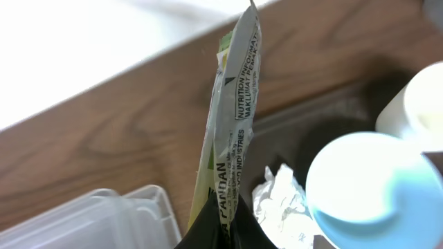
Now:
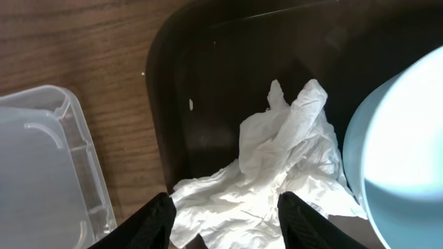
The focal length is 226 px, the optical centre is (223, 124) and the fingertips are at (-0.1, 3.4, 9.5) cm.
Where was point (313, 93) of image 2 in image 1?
[284, 172]
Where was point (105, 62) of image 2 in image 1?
[176, 168]
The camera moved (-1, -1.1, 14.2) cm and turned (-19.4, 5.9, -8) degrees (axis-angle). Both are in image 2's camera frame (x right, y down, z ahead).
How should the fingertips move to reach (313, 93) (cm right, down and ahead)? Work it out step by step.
Match in image 1: (284, 172)
Lens distortion: small
With the camera's turn undone = (284, 172) rotated by (19.4, -5.9, 8) degrees = (257, 101)
Disparity in x = 257 - 313 = -56 px
Pixels from centre = 257 - 223 = 34 px
Depth = (focal length * move right - pixels from centre * move ahead) / disparity = (226 * (-1) - 34 * 14.2) / (-56) = (-226 - 482.8) / (-56) = -708.8 / (-56) = 12.7 cm
Right of the camera = (x - centre x) * depth / focal length = (313 - 223) * 12.7 / 226 = 5.1 cm
Down from the camera = (y - centre y) * depth / focal length = (93 - 124) * 12.7 / 226 = -1.7 cm
Offset = (right, down, depth) - fingertips = (5.1, -1.7, 12.7) - (-0.1, 3.4, 9.5) = (5.2, -5.1, 3.2) cm
Is that point where the fingertips would close? no
